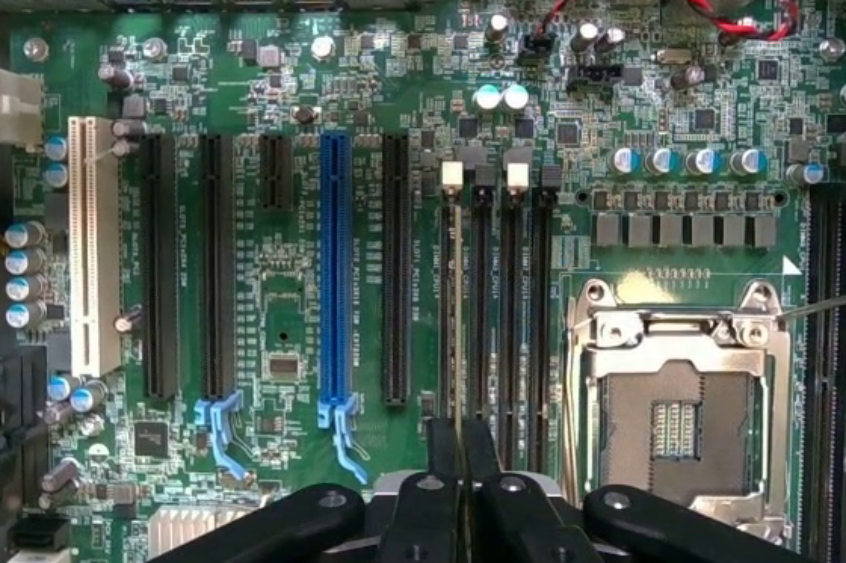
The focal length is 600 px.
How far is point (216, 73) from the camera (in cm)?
20.5
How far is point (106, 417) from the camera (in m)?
0.21
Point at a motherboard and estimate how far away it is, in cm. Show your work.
Pixel: (319, 233)
Edge pixels: (11, 281), (836, 258)
Span in pixels = √((836 - 11)² + (281 - 258)²) = 825 px
Physical span ≈ 28.0 cm
Distance from the camera = focal length · physical span / span in pixels = 600 · 28.0 / 825 = 20.4 cm
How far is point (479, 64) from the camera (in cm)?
20.3
